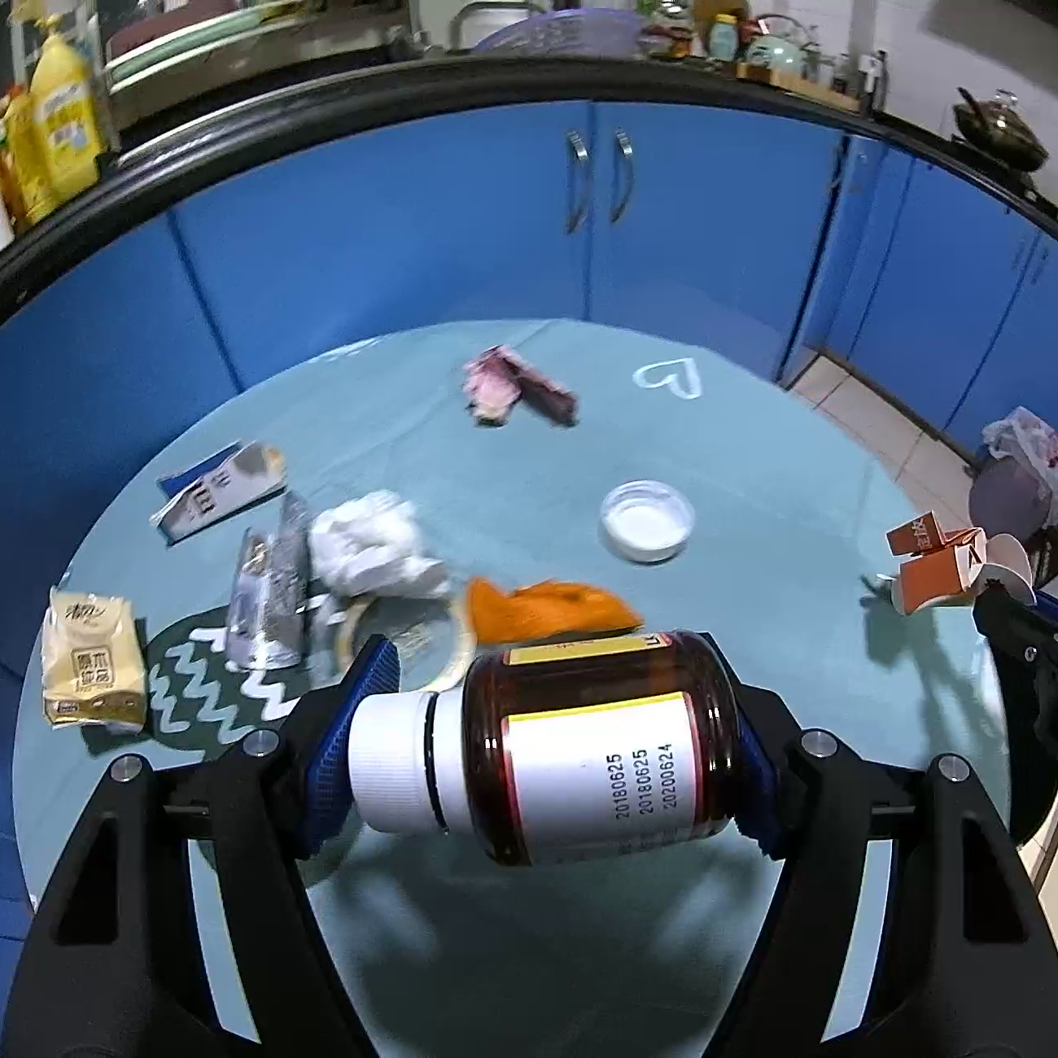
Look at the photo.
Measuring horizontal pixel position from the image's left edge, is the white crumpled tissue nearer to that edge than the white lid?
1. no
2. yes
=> 2
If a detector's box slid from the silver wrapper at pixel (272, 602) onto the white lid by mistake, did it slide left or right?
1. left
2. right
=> 2
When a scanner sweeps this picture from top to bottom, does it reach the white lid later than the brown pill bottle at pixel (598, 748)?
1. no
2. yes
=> 1
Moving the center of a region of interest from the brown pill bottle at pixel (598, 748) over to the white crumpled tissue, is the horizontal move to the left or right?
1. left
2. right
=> 1
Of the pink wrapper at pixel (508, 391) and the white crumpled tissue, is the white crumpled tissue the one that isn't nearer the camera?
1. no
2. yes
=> 1
